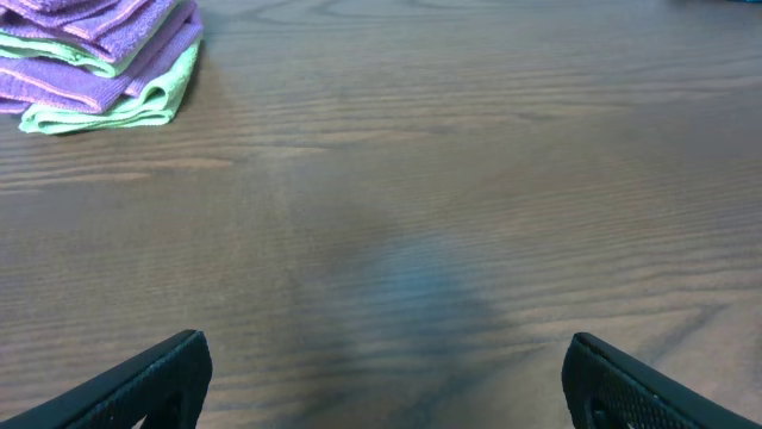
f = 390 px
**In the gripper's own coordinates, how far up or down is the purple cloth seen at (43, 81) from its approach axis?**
up by 0.035 metres

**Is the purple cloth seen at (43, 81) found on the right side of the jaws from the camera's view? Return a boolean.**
false

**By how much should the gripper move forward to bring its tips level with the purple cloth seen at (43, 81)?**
approximately 0.236 metres

